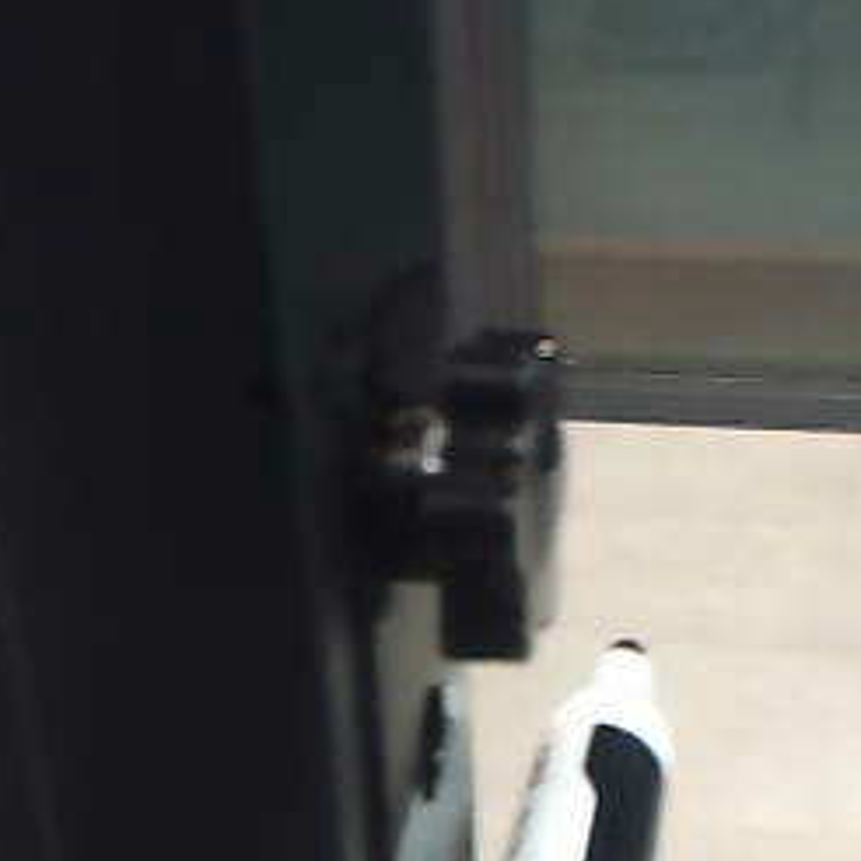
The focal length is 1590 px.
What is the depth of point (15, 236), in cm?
8.6
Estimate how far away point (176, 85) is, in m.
0.081
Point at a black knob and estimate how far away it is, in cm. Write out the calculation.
Location: (474, 460)
Edges: (474, 337), (474, 659)
Apparent span = 659 - 337 = 322 px
True span: about 2.2 cm
Distance from the camera = focal length * true span / apparent span = 1590 * 2.2 / 322 = 10.9 cm
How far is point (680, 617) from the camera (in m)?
1.797
